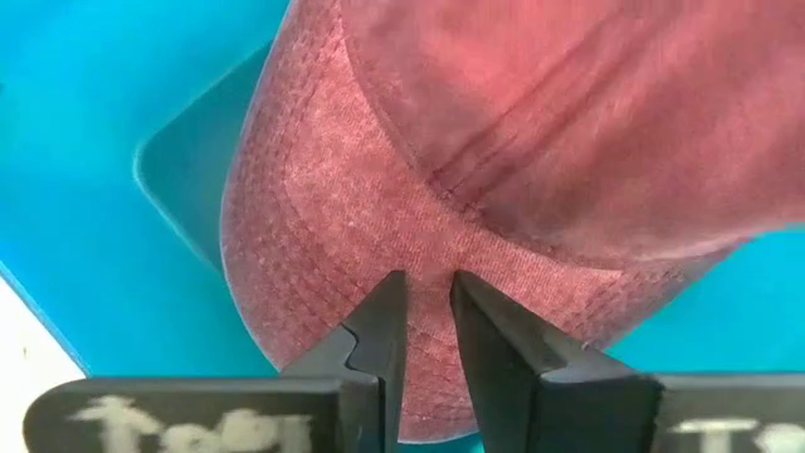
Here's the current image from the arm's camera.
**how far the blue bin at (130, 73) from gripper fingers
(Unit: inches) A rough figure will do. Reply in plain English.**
The blue bin is located 5 in from the end effector's fingertips.

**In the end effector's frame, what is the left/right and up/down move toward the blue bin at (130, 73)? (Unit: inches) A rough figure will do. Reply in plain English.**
To center the blue bin at (130, 73) on the tool axis, the gripper moves 4 in to the left and 2 in up.

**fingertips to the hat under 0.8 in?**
no

